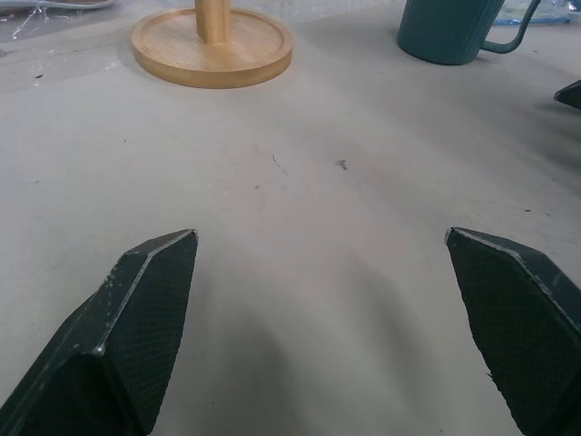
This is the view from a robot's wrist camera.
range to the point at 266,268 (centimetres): 14.9
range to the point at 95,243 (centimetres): 15.1
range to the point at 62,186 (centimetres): 17.3
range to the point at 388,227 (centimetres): 17.1
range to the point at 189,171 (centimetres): 18.9
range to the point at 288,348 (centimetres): 12.6
